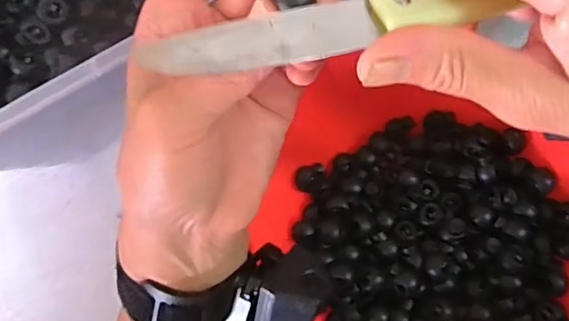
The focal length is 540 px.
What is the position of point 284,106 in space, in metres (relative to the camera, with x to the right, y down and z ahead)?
(0.001, -0.024, 0.243)

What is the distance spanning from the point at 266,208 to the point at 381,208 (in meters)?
0.074

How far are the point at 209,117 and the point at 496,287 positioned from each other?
8.23 inches

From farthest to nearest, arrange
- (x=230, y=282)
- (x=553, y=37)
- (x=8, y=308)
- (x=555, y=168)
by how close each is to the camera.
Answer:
(x=8, y=308) > (x=555, y=168) > (x=230, y=282) > (x=553, y=37)

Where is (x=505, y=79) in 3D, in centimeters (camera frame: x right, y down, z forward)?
(6.8, -2.5, 15.9)

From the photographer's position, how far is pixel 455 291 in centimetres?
32.3

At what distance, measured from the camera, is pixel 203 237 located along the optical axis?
0.242 meters

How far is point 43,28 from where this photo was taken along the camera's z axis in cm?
32.9

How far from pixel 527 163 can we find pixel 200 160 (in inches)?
8.59

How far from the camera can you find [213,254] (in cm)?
25.3

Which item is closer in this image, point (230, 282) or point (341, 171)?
point (230, 282)

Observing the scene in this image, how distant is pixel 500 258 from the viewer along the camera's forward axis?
30.9cm

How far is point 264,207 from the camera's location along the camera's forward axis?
13.95 inches

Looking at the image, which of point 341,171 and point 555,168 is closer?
point 555,168

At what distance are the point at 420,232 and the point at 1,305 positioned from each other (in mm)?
322

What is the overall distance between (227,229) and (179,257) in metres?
0.025

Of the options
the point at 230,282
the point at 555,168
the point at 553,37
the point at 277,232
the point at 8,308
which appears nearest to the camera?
the point at 553,37

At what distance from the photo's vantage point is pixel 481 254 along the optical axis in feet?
1.039

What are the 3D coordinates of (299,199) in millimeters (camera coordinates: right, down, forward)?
(12, 26, 365)

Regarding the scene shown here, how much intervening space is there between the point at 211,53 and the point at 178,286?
0.137 metres

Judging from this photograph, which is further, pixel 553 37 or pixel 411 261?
pixel 411 261

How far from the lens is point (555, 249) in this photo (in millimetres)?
302

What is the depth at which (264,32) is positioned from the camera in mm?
162
